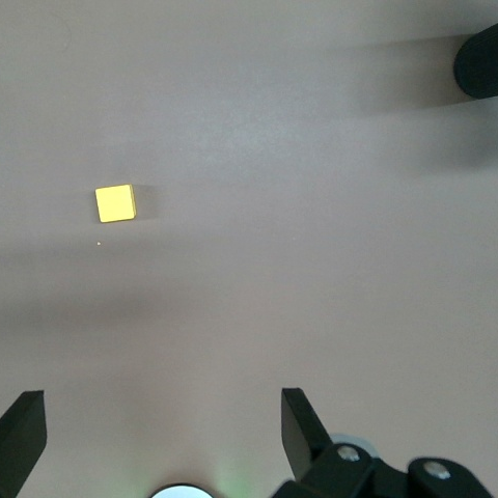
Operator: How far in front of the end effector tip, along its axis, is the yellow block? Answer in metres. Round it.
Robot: The yellow block: 0.43 m.
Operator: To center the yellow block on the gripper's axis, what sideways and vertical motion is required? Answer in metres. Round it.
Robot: It needs 0.09 m to the left and 0.08 m up.
